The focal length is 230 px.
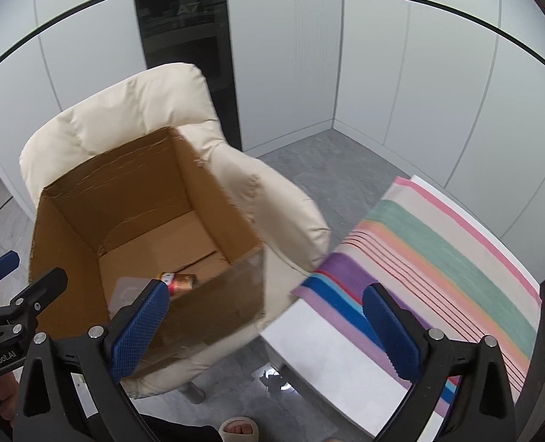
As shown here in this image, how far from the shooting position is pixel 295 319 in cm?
32.0

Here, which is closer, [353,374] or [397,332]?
[397,332]

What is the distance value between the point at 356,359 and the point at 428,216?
1.162 ft

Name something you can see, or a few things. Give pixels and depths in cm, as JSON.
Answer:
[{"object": "box", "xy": [143, 204], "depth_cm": 42.2}, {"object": "white table", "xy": [319, 355], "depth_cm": 28.4}, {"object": "striped cloth", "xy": [432, 258], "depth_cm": 37.3}]

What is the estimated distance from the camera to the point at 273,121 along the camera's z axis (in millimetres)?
1221

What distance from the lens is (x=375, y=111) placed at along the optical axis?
1192 mm

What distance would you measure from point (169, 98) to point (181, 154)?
20.5 centimetres

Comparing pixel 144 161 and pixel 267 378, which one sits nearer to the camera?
pixel 144 161

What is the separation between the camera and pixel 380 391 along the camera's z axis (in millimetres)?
238

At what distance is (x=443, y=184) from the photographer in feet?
3.407

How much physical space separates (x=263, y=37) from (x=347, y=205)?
2.979ft

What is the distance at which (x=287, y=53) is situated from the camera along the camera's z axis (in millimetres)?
953

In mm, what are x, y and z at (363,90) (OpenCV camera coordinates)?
(563, -789, 1173)

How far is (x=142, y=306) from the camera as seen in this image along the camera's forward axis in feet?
0.261

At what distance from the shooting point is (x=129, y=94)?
40.6 cm

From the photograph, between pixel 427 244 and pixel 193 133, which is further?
pixel 193 133

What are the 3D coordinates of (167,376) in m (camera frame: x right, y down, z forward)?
(-0.173, 0.264, 0.295)

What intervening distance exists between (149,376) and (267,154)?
4.170ft
